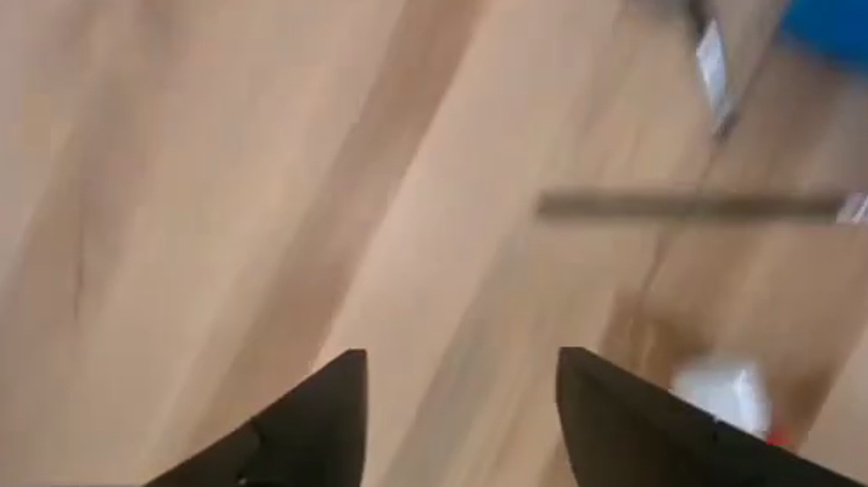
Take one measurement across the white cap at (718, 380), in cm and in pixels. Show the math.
True size ≈ 3.3 cm
Edges: (687, 365), (770, 407)
Size in the image = √((770 - 687)² + (407 - 365)²) = 93 px
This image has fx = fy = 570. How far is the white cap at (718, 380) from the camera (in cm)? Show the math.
Distance = focal length · true size / size in the image = 570 · 3.3 / 93 = 20.2 cm
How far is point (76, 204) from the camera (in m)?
0.226
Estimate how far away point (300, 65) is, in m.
0.215
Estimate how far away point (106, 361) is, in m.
0.227
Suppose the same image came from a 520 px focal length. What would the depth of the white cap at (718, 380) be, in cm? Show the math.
Distance = focal length · true size / size in the image = 520 · 3.3 / 93 = 18.5 cm
